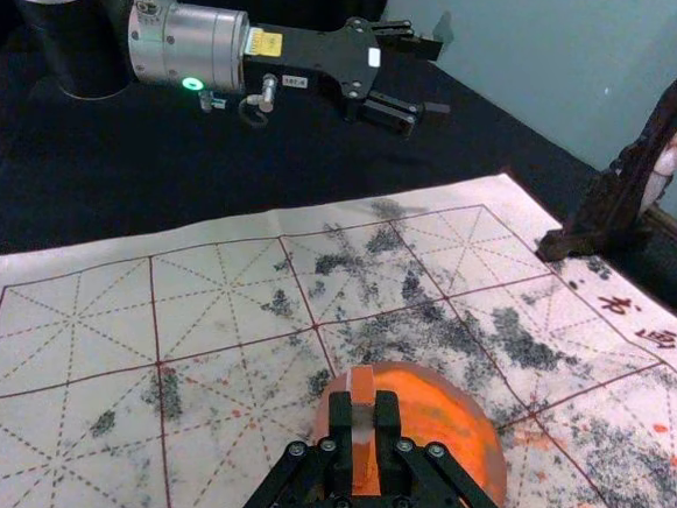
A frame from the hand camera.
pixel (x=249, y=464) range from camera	9.1 inches.
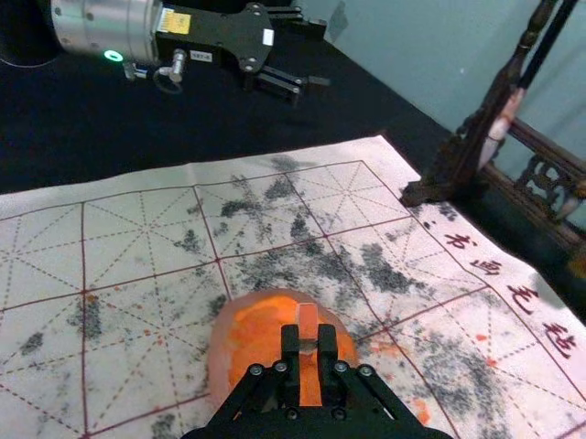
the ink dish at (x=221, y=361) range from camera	8.6 inches.
